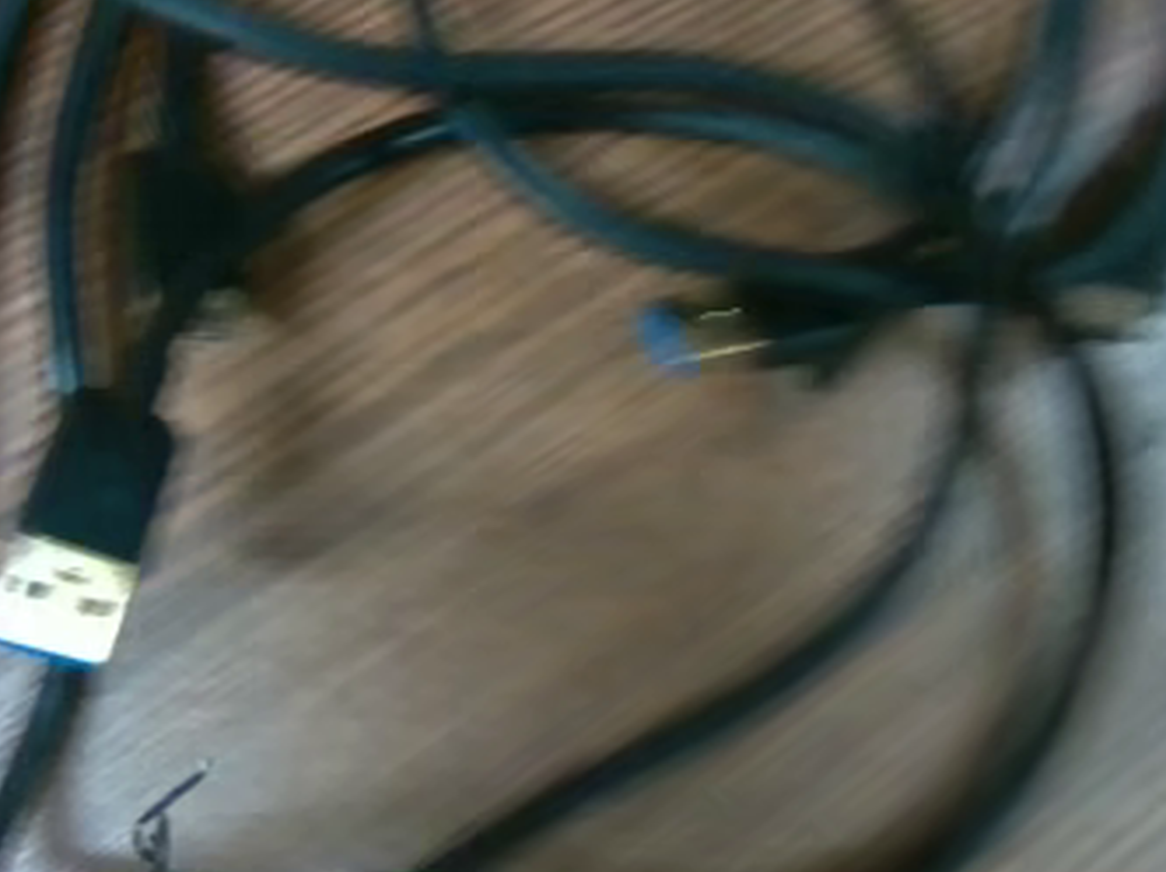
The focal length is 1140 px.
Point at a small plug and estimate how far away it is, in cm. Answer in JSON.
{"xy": [57, 600], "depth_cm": 12.4}
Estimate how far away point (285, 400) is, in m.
0.169
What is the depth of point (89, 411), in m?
0.133
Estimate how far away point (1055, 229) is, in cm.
19.9
